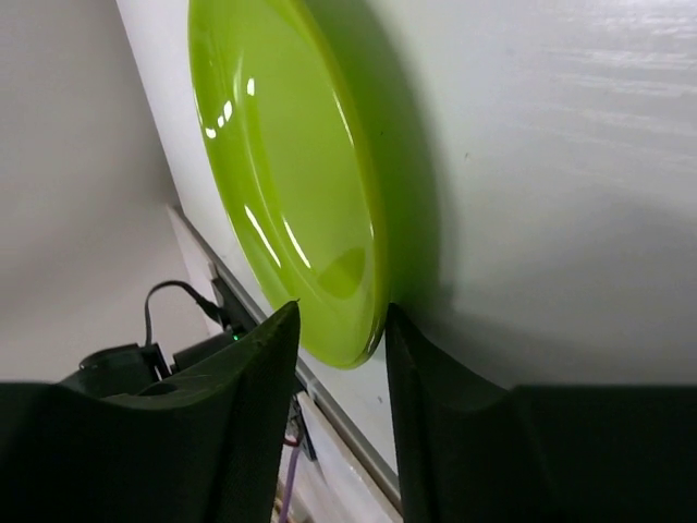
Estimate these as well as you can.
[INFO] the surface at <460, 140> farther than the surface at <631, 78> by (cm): 3.3
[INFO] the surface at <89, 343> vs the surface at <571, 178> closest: surface at <571, 178>
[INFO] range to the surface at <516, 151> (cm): 8.3
